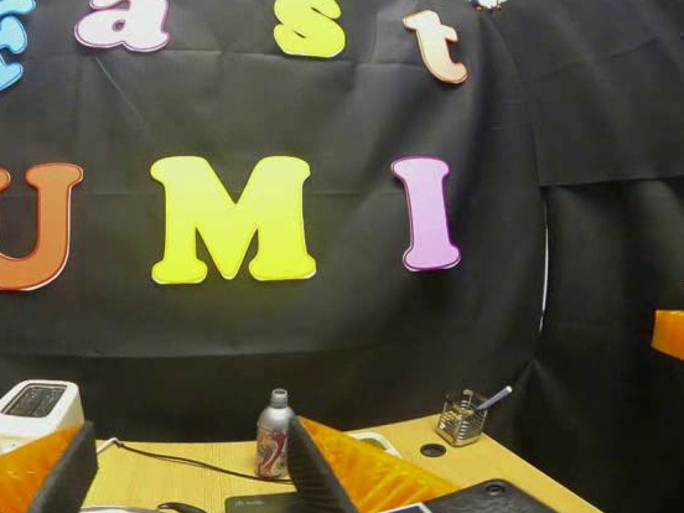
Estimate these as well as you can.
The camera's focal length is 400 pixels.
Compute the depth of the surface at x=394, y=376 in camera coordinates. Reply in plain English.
It's roughly 881 millimetres from the lens.
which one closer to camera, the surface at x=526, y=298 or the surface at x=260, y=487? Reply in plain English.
The nearer one is the surface at x=260, y=487.
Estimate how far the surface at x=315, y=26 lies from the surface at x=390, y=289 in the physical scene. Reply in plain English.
Best guess: 742 millimetres.
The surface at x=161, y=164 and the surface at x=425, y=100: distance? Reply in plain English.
Somewhere around 691 millimetres.
